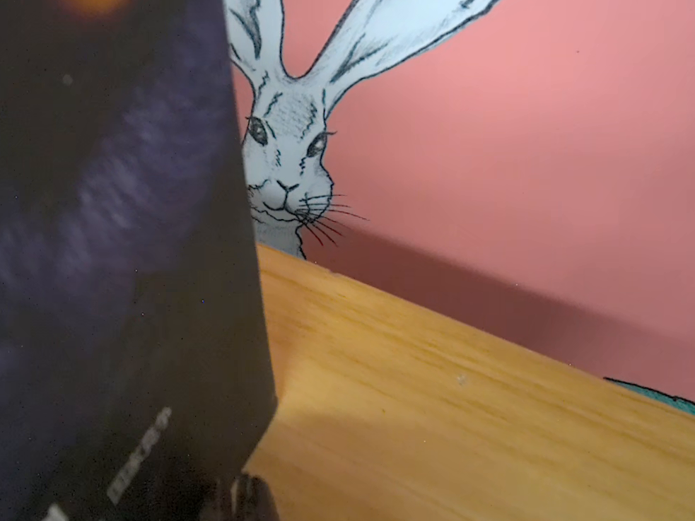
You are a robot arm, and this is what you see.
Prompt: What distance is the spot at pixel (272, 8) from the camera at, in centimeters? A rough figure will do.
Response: 22 cm from the camera.

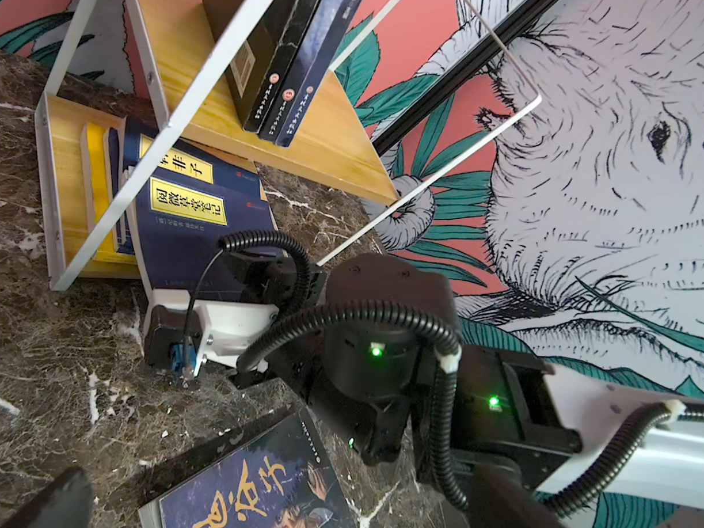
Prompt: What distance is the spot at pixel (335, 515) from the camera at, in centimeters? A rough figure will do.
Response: 42 cm from the camera.

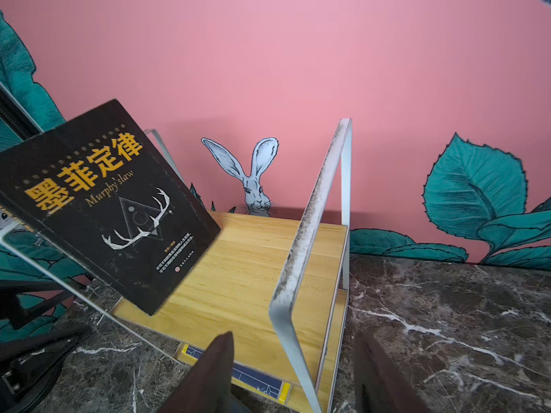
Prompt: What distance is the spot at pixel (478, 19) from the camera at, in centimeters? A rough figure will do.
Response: 26 cm from the camera.

